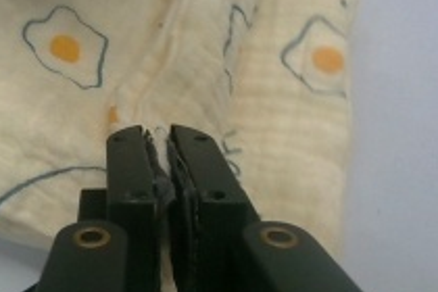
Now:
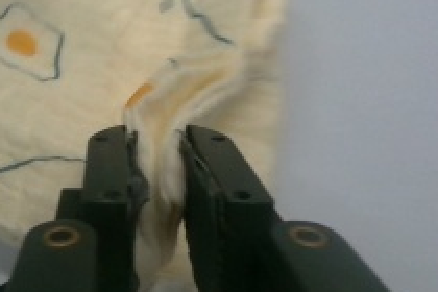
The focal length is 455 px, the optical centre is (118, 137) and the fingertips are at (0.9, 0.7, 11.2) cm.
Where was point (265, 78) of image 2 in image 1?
[333, 93]
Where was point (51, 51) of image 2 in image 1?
[94, 57]
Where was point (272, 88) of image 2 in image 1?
[341, 104]
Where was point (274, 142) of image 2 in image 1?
[344, 163]
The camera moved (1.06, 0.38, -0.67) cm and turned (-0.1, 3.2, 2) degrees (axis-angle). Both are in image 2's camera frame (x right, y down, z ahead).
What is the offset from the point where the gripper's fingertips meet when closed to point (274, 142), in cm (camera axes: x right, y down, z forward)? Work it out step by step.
Same point in image 1: (344, 163)
Lens distortion: small
Without the rotation = (344, 163) rotated by (0.1, -3.2, -2) degrees = (314, 154)
Parallax in x = 314 - 274 = 40 px
Pixels from centre = 314 - 118 = 196 px
Depth = (focal length · move right - pixels from centre · move ahead) / parallax = (455 · 1.06 - 196 · (-0.67)) / 40 = (482.3 - (-131.32)) / 40 = 613.62 / 40 = 15.3 cm
Right of the camera = (x - centre x) · depth / focal length = (274 - 118) · 15.3 / 455 = 5.2 cm
Down from the camera = (y - centre y) · depth / focal length = (142 - 137) · 15.3 / 455 = 0.2 cm
Offset = (right, down, depth) - fingertips = (5.2, 0.2, 15.3) - (0.9, 0.7, 11.2) = (4.3, -0.5, 4.1) cm
Would closing now pinch that exact spot? no
